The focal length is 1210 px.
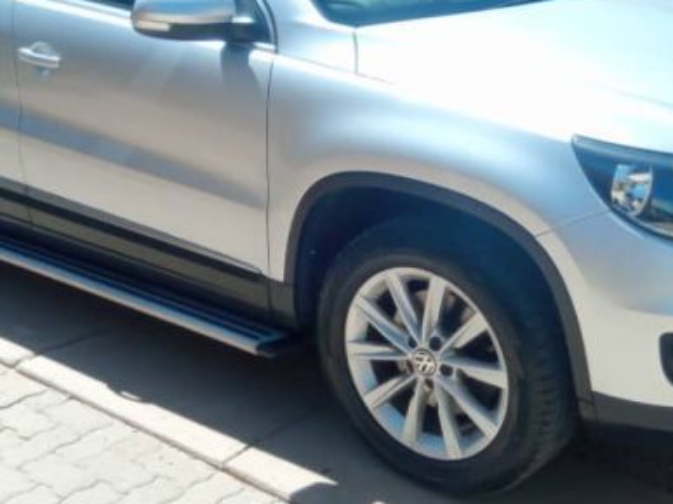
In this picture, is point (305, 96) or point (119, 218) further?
point (119, 218)

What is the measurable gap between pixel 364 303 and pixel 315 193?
1.12 ft

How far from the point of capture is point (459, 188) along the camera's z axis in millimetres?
3126

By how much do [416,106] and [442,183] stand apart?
23cm

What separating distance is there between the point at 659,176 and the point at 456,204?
0.53m

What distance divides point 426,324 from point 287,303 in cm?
53

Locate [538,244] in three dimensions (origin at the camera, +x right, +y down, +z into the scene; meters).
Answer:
(0.51, -0.02, 3.03)

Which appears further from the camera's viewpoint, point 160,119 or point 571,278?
point 160,119

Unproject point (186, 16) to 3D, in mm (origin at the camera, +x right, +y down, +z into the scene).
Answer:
(-434, -683, 3470)

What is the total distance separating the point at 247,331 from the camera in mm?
3809

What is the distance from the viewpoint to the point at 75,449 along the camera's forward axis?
12.6 ft

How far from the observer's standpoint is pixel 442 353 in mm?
3335

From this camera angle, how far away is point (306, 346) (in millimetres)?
3859

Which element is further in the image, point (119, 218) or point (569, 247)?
point (119, 218)

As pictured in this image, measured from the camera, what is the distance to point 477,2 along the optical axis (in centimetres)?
378

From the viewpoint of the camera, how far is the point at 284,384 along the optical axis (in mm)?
4267

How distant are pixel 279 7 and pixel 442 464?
141 cm

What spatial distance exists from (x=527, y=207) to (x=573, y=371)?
1.46 feet

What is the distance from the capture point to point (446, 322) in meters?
3.34

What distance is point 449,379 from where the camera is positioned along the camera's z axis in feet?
11.0

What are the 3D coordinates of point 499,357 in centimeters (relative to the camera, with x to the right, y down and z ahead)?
(43, 28, 321)
